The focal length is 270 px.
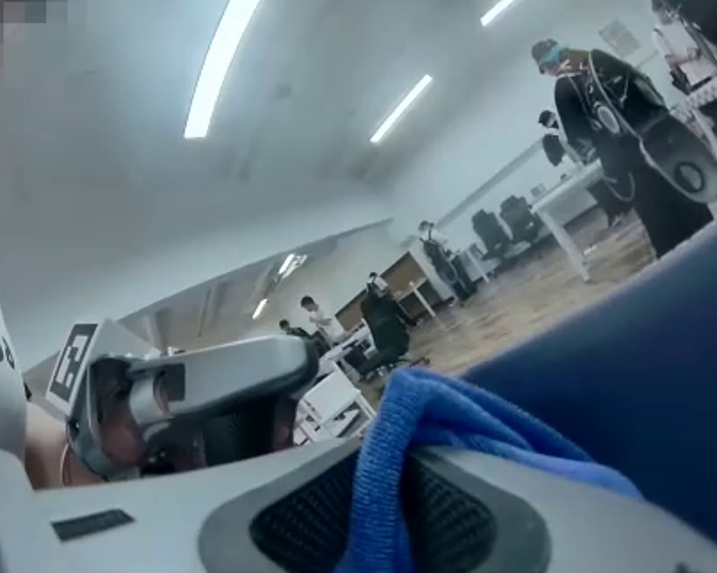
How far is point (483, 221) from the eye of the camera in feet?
14.850

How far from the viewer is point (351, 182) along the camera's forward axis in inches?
206.95

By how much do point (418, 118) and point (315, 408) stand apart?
496.5 cm

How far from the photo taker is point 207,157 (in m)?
3.036

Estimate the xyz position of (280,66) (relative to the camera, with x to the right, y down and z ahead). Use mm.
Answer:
(-901, -2427, 2510)

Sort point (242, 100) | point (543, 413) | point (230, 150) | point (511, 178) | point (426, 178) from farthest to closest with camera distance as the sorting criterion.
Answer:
point (426, 178) > point (511, 178) > point (230, 150) > point (242, 100) > point (543, 413)

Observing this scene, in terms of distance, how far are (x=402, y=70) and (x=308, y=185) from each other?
2.349 meters

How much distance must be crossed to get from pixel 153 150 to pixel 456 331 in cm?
420.2

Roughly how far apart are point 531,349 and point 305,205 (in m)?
4.400

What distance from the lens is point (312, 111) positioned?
3345 millimetres

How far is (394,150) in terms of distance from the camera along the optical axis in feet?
16.329

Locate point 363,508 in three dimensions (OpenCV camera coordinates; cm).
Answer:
(0.0, 8.5, 8.4)

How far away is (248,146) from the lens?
10.720 ft

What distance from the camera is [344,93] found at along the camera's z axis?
3326mm

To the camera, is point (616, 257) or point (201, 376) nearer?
point (201, 376)

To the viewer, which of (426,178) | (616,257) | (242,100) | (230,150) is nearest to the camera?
(616,257)

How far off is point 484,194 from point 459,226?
30.32 inches

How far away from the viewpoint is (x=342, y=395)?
6.845 feet

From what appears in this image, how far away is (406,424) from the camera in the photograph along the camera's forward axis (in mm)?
92

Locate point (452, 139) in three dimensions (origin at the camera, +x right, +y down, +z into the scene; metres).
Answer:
(1.631, -2.657, 4.328)

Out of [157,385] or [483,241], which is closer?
[157,385]

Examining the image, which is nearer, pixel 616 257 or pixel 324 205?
pixel 616 257

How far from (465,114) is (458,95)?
37.3 centimetres
